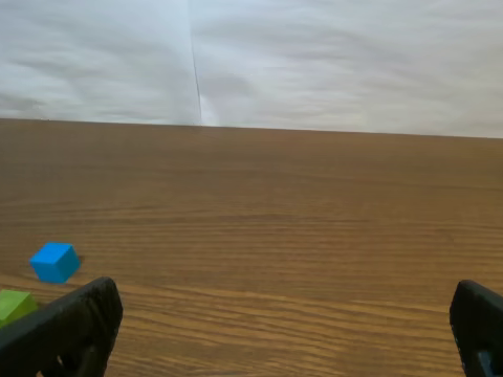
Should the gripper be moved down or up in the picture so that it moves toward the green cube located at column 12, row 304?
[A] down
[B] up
[A] down
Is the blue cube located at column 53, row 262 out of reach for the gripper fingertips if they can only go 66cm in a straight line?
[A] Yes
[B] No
[B] No
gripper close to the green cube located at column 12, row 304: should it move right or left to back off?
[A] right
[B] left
[A] right
